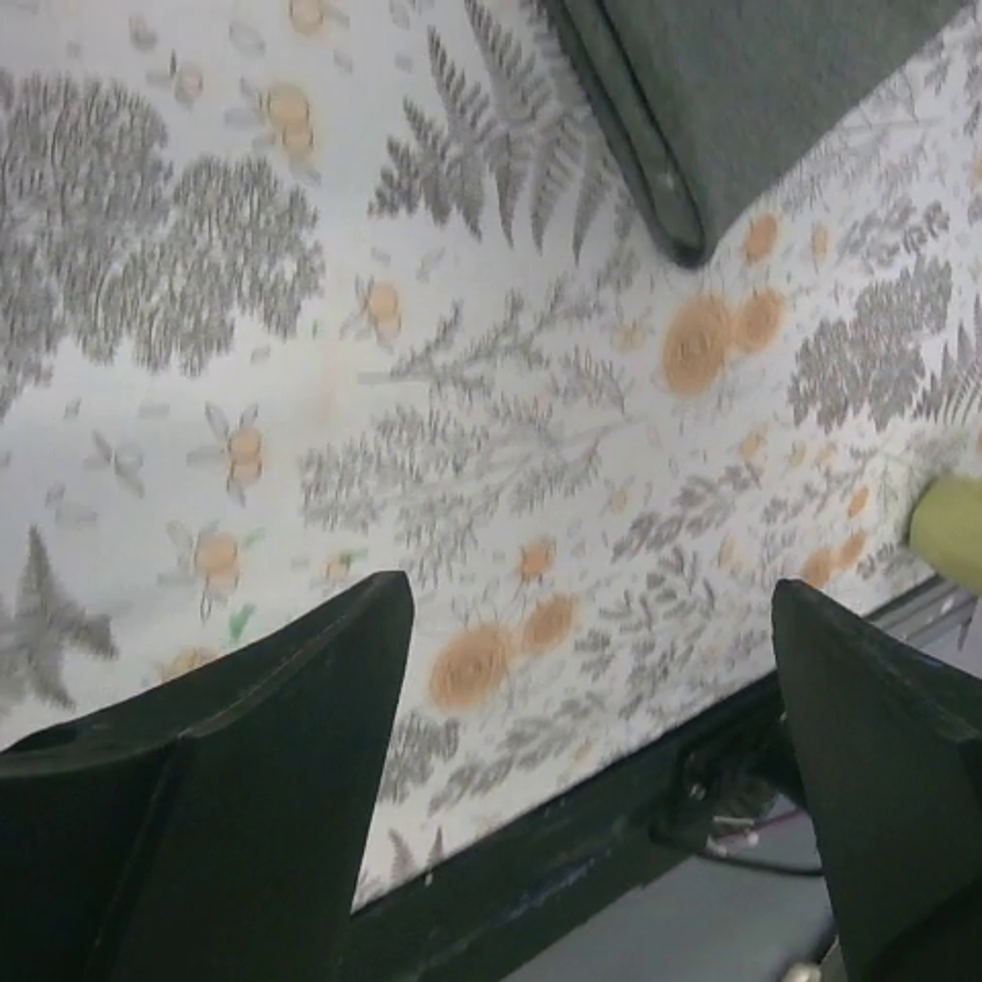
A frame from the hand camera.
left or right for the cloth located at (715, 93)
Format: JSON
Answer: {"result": "right"}
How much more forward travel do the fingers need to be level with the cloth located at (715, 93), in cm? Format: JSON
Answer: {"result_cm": 22.6}
